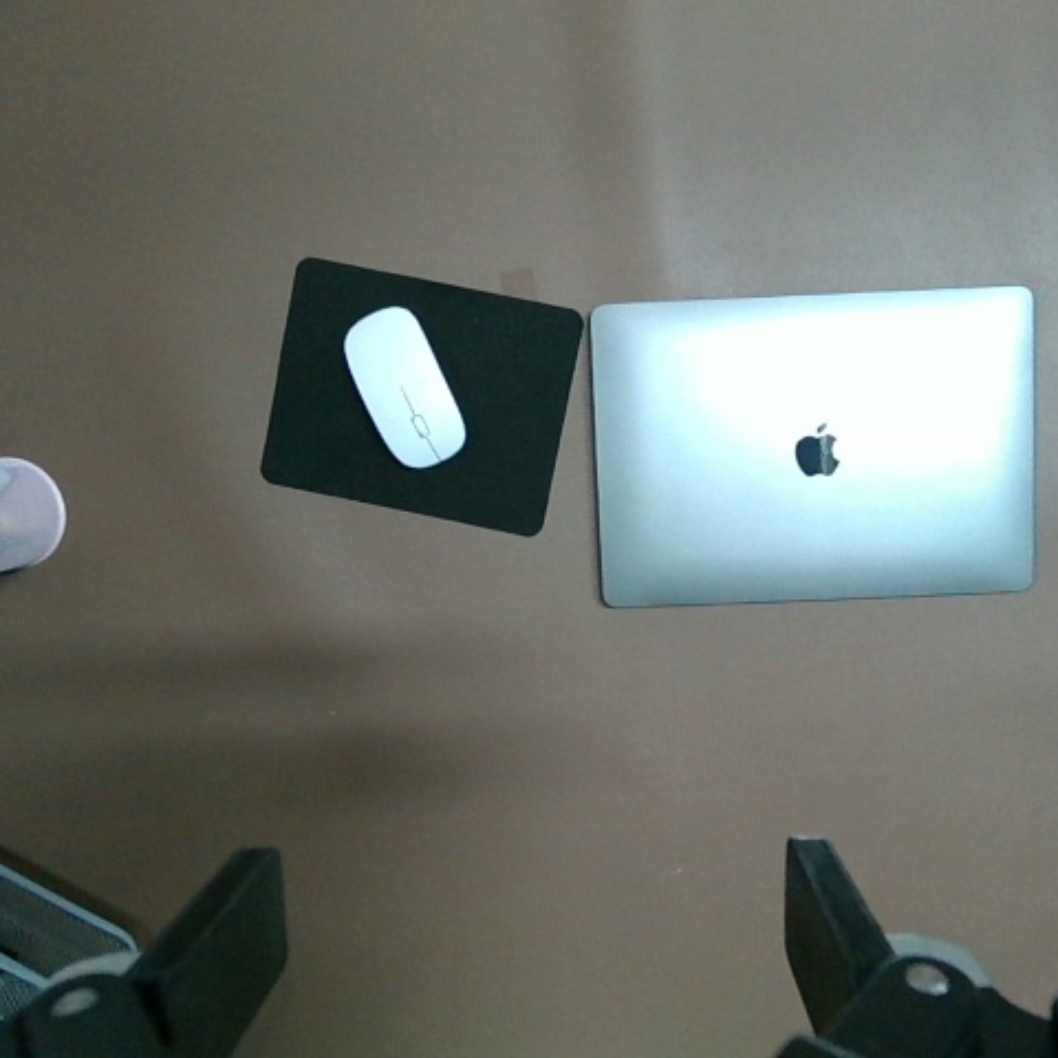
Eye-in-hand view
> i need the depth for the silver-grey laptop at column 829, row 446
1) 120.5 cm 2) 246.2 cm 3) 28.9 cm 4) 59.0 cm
4) 59.0 cm
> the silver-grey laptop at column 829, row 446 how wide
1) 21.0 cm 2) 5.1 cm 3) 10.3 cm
1) 21.0 cm
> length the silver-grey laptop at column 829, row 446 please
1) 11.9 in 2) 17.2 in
1) 11.9 in
